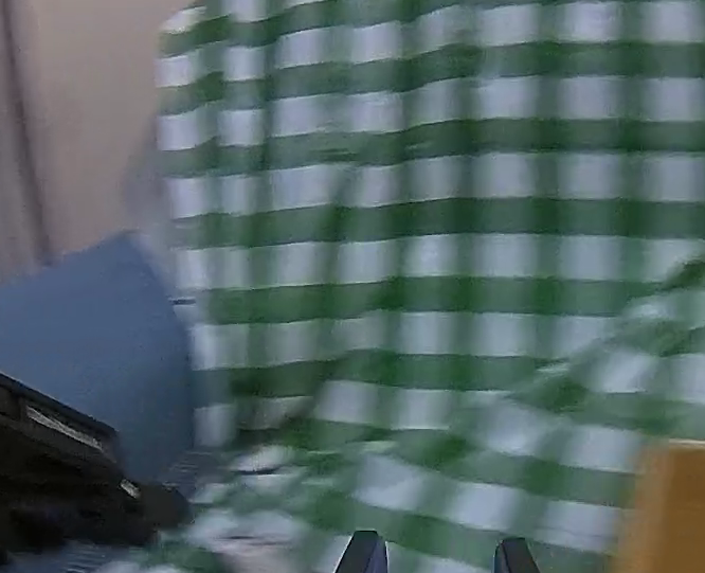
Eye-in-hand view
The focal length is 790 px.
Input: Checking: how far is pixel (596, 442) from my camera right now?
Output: Looks like 481 mm.
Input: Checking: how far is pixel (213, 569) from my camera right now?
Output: Looks like 470 mm.
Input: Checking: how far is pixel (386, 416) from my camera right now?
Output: Looks like 600 mm.
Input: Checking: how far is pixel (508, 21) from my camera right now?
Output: Looks like 566 mm.
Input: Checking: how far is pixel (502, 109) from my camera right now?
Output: Looks like 568 mm.
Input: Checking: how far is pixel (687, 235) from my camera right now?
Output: Looks like 523 mm.
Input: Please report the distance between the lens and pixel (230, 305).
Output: Estimated at 568 mm.
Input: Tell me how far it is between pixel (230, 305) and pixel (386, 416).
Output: I'd say 147 mm.
